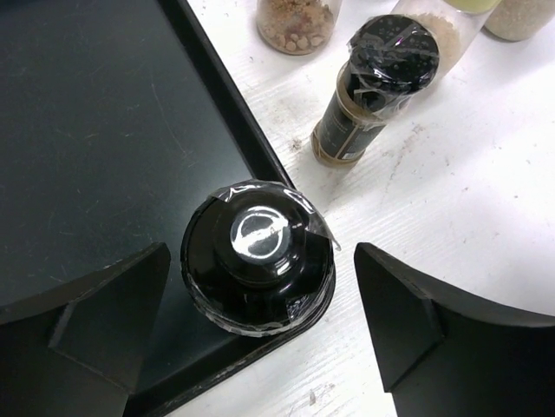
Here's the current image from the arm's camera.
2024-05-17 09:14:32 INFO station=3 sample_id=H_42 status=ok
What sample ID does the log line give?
The sample ID is H_42.
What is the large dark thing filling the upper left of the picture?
It looks like a flat black tray with a raised rim.
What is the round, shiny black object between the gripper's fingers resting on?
The corner of the black tray.
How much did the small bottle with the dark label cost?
I can't tell its price from the photo.
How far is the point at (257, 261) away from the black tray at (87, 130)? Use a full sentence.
The Euclidean distance from the point at (257, 261) to the black tray at (87, 130) measures 19.3 cm.
